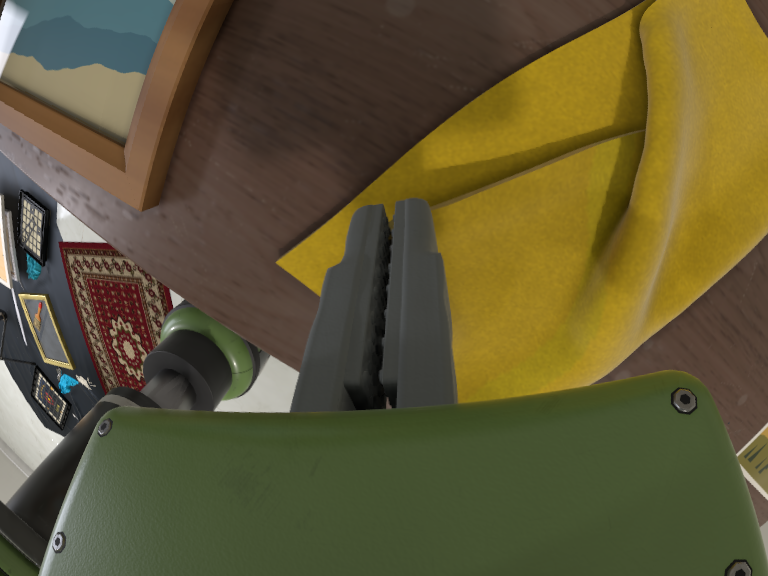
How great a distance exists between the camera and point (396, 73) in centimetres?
13.6

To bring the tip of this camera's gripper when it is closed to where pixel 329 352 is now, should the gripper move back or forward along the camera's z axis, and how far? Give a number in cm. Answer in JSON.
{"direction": "back", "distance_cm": 6.7}

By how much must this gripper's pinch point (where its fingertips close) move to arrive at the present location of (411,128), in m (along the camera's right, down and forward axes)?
(0.006, -0.032, 0.002)

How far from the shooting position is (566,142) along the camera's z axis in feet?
0.440

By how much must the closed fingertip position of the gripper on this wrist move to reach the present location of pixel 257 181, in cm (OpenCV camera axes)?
(-6.2, -1.6, 1.8)

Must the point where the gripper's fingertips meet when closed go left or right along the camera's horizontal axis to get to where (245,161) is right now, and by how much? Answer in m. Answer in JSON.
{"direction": "left", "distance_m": 0.067}

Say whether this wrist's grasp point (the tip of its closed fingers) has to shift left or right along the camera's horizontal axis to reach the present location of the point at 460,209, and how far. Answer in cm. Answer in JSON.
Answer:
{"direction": "right", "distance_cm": 2.3}

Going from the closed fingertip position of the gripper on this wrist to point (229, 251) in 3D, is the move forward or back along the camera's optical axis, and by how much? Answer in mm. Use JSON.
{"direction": "forward", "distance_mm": 33}

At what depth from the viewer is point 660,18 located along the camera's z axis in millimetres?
94

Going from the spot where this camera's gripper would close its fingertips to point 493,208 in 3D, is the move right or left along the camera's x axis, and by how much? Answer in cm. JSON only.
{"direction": "right", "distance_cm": 3.6}

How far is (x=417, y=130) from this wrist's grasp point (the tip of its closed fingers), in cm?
3.3

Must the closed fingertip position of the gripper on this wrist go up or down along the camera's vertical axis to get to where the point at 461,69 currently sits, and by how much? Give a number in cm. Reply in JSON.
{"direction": "up", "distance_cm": 5.4}

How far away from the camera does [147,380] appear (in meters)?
0.426

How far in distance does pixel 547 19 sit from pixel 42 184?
299mm

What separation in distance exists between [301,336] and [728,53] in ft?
0.829

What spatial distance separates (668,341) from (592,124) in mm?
123

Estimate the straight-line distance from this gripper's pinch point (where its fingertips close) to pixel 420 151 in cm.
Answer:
2.3

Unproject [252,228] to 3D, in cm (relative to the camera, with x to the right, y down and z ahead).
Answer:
(-6.1, -2.8, 17.0)

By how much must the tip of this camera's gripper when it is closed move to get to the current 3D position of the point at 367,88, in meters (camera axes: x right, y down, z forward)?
(-0.012, -0.048, -0.003)

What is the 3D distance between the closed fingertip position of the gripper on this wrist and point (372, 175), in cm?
2.1
